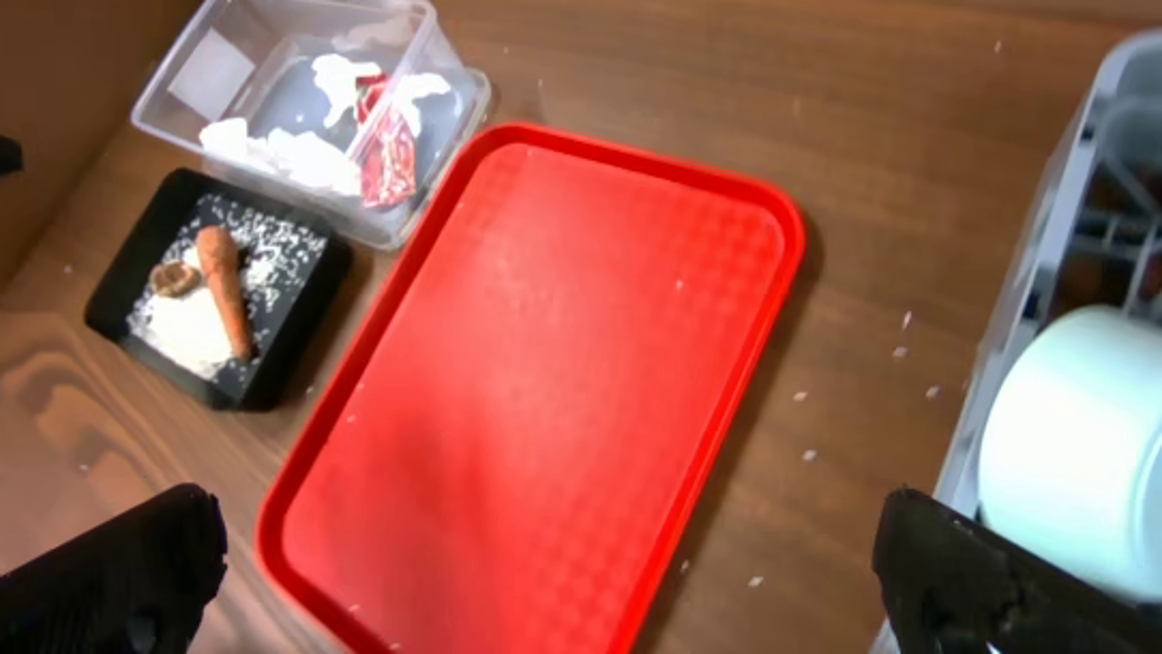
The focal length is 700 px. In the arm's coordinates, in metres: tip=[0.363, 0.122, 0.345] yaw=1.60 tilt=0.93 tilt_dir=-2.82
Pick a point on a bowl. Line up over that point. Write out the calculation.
Bowl: pixel (1109, 444)
Going straight down, the gripper lands at: (772, 581)
Offset right in the image ≈ 0.135 m
Offset up in the image ≈ 0.041 m
Image right, in the arm's axes = (cos(yaw), sin(yaw)) = (cos(1.60), sin(1.60)) = (-0.029, 1.000)
Image up, in the arm's axes = (-sin(yaw), cos(yaw)) = (-1.000, -0.029)
Move = offset right · image right + offset up · image up = 0.135 · (-0.029, 1.000) + 0.041 · (-1.000, -0.029) = (-0.045, 0.134) m
Goal = tip + move = (0.363, 0.122) + (-0.045, 0.134) = (0.318, 0.256) m
Length of the move = √((-0.045)² + 0.134²) = 0.141 m
Lined up before the move (within 0.02 m)? 0.141 ≥ 0.02, so no
